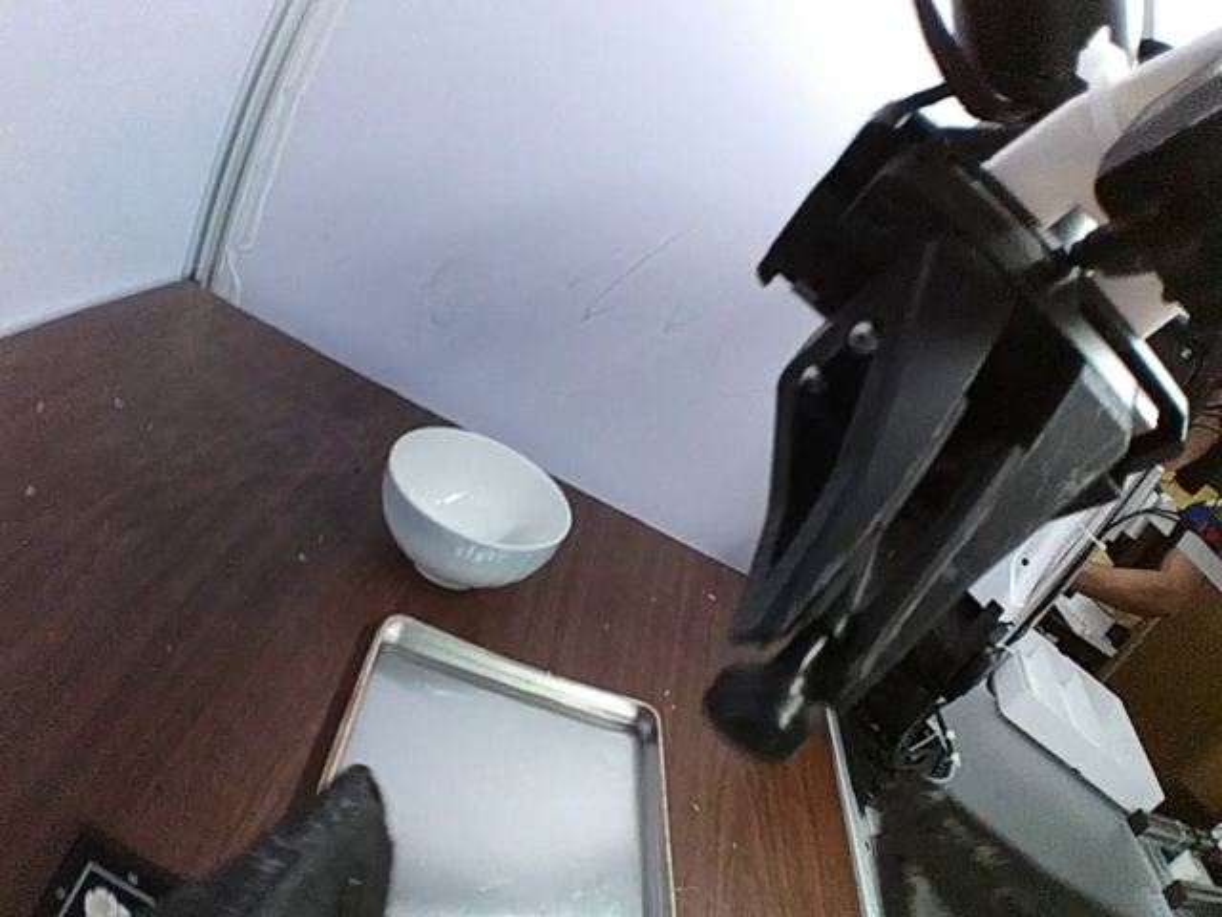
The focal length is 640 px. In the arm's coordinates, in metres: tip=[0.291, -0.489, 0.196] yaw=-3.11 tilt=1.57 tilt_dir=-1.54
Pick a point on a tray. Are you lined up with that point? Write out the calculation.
Tray: at (520, 774)
Where the gripper would land if lowered straight down: (634, 810)
Gap right in the image ≈ 0.025 m (as if seen from straight overhead; perspective puts the point's pixel left of the landing spot)
Gap up in the image ≈ 0.146 m
Image right, in the arm's axes = (cos(yaw), sin(yaw)) = (cos(-3.11), sin(-3.11)) = (-1.000, -0.032)
Image up, in the arm's axes = (-sin(yaw), cos(yaw)) = (0.032, -1.000)
Move = gap right * image right + gap up * image up = 0.025 * (-1.000, -0.032) + 0.146 * (0.032, -1.000) = (-0.020, -0.147) m
Goal = tip + move = (0.291, -0.489) + (-0.020, -0.147) = (0.271, -0.636) m
Length of the move = sqrt((-0.020)^2 + (-0.147)^2) = 0.148 m
Lined up (within 0.02 m)? 0.148 >= 0.02, so no
